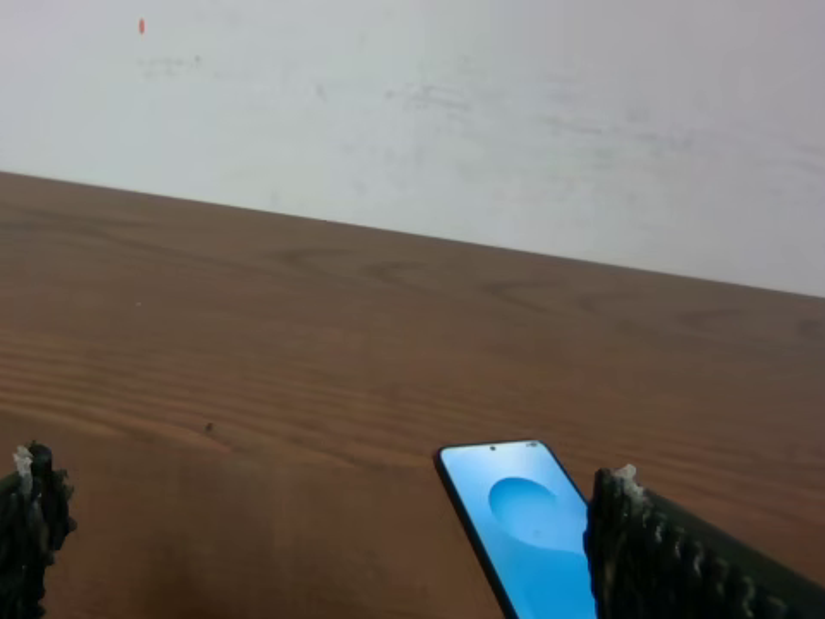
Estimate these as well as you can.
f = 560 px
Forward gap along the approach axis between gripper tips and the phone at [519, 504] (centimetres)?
15.6 cm

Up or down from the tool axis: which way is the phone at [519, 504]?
down

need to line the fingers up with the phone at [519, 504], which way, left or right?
right

